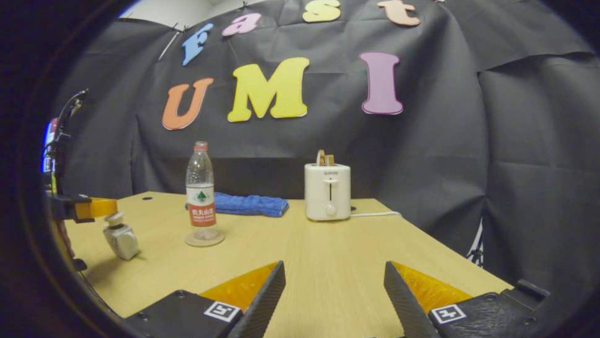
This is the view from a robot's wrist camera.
**Depth to the toaster at (327, 191), please. (Unit: inches) Round it. Number only.**
20

**Is the bottle at (200, 197) more than 10 inches from where the picture was taken? (yes/no)**
Yes

**nearer the camera? the spot at (370, 196) or the spot at (267, 216)**
spot at (267, 216)

**Could you estimate how far the spot at (223, 301) is from the camera? (Unit: inches) Round it. Number only.**
3

**closest to cam between the spot at (507, 200) and the spot at (228, 138)?**
spot at (507, 200)

